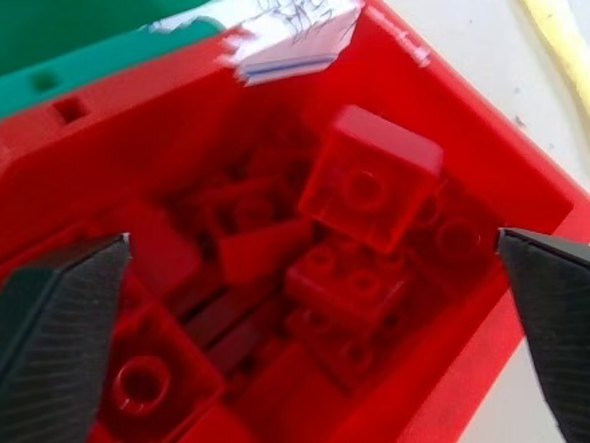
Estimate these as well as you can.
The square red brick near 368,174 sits sixteen centimetres from the camera.
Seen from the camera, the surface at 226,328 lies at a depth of sixteen centimetres.
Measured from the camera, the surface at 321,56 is seventeen centimetres away.
